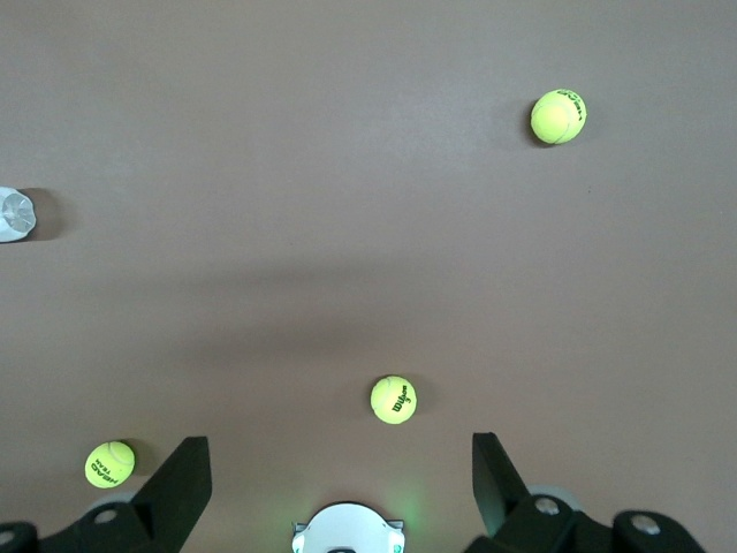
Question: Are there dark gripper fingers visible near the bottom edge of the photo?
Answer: Yes, there are.

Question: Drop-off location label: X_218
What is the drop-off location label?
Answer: X_218

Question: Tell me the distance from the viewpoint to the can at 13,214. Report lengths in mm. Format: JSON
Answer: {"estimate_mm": 600}

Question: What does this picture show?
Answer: Three yellow-green tennis balls lie on a plain grey-brown surface, with a whitish object at the left edge and parts of a black and white gripper at the bottom.

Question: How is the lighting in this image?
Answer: The lighting is soft and somewhat dim, with gentle shadows on the surface.

